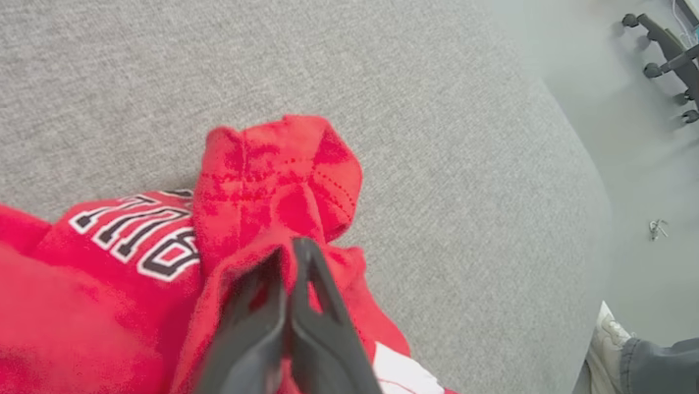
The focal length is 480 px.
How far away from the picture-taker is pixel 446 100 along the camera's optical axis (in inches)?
11.83

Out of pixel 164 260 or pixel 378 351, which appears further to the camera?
pixel 378 351

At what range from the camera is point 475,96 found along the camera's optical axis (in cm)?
33.0

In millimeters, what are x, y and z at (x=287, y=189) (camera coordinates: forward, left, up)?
(126, 16, 2)

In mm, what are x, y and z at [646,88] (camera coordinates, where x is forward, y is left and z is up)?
(2201, -1216, 444)

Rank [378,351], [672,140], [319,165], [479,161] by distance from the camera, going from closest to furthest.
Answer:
[319,165] < [378,351] < [479,161] < [672,140]

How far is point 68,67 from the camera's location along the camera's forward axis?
14.3cm

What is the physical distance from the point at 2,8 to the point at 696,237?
6.874ft

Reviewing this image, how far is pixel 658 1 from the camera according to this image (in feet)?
10.086

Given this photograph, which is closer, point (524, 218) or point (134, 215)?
point (134, 215)

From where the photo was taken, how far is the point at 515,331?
26.3 cm

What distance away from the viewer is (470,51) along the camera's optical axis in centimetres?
35.8

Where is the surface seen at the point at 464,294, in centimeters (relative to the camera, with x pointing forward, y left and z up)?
(24.0, -5.5, -4.7)

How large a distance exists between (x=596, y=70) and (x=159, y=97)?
2.061 meters

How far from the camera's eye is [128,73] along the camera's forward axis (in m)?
0.157

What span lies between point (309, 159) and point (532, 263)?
8.36 inches

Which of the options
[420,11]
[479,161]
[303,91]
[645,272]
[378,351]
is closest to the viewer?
[378,351]

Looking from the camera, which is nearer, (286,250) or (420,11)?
(286,250)

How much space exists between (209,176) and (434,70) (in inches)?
8.63

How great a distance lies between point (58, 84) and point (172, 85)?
39 millimetres

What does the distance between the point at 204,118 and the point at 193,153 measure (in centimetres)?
1.7

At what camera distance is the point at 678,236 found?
5.581 ft

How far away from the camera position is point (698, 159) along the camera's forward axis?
221.2 cm
